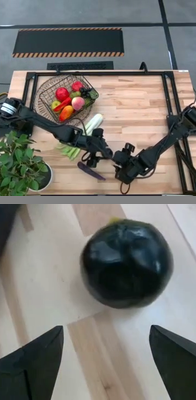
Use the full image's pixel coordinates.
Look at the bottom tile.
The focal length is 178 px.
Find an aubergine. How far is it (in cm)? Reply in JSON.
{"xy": [126, 263], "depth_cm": 10.6}
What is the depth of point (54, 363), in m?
0.09
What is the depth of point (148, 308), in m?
0.15
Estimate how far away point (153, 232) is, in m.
0.11
